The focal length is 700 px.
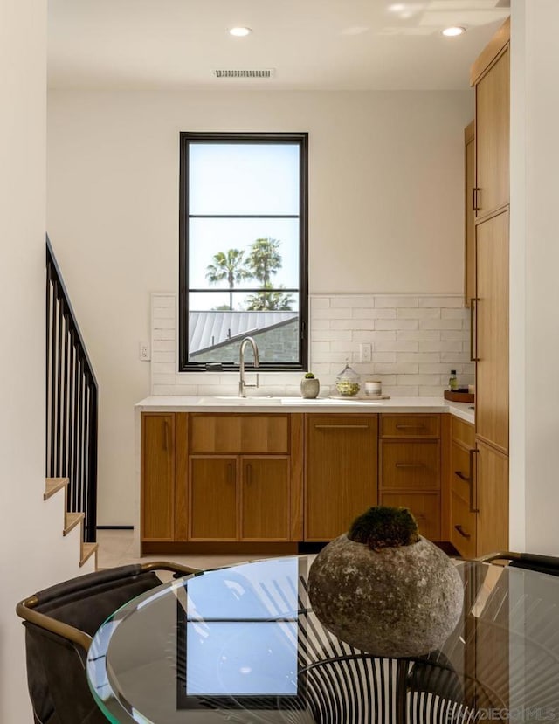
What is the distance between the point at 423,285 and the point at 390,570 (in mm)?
3789

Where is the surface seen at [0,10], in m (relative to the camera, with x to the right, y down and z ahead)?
(-0.71, -0.90, 1.79)

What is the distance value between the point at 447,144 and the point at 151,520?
3.10 m

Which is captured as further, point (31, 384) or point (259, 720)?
point (31, 384)

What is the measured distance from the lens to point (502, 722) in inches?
43.1

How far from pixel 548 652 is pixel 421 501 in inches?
113

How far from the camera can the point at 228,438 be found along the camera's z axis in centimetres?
415

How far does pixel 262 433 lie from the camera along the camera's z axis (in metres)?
4.15

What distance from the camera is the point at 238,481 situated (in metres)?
4.16

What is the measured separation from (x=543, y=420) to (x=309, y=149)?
2977mm

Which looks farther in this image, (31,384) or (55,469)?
(55,469)

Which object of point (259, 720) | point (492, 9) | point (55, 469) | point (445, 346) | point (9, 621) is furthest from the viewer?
point (445, 346)

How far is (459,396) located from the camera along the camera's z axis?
14.0 feet

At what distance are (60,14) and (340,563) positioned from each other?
347cm

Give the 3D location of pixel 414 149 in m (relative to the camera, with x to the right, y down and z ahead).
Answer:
(0.91, -1.43, 4.73)

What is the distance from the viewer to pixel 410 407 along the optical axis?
414 centimetres

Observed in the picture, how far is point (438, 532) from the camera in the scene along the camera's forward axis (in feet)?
13.7

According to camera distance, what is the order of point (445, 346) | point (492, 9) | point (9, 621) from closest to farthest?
point (9, 621) → point (492, 9) → point (445, 346)

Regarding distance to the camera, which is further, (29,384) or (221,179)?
(221,179)

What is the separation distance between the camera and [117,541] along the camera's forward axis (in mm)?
4461

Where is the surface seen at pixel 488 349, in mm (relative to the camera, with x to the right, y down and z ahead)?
(922, -54, 3096)

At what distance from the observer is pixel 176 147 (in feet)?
15.5

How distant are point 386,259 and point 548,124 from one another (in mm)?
2415
